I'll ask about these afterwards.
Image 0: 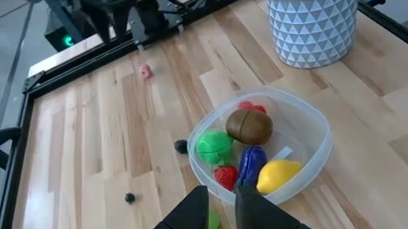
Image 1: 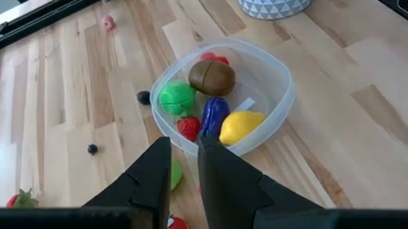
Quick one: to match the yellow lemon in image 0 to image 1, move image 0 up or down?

Up.

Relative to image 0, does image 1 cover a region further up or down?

Down.

